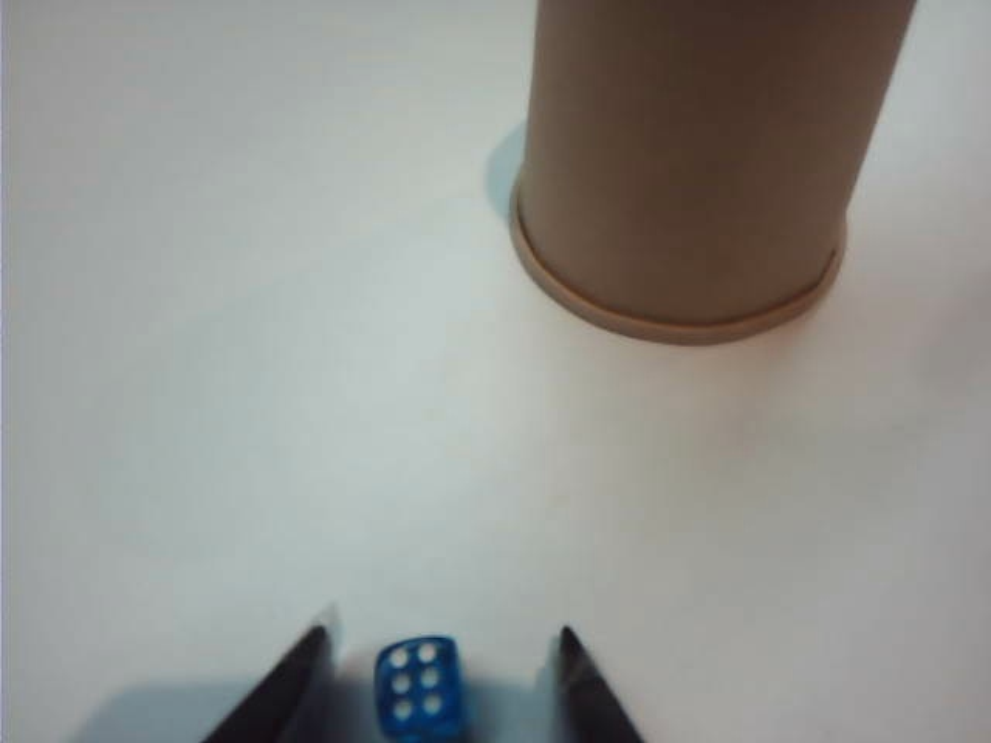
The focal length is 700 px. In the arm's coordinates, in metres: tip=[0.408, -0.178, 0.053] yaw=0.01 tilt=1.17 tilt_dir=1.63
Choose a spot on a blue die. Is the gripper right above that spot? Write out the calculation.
Blue die: pixel (418, 674)
Spot straight below the gripper: (442, 659)
Error right in the image ≈ -0.003 m
Error up in the image ≈ -0.002 m
Image right, in the arm's axes = (cos(yaw), sin(yaw)) = (cos(0.01), sin(0.01)) = (1.000, 0.010)
Image up, in the arm's axes = (-sin(yaw), cos(yaw)) = (-0.010, 1.000)
Move = error right · image right + error up · image up = -0.003 · (1.000, 0.010) + (-0.002) · (-0.010, 1.000) = (-0.003, -0.002) m
New position = tip + move = (0.408, -0.178) + (-0.003, -0.002) = (0.405, -0.180) m
Distance to move = √((-0.003)² + (-0.002)²) = 0.004 m
Lined up (within 0.02 m)? 0.004 < 0.02, so yes
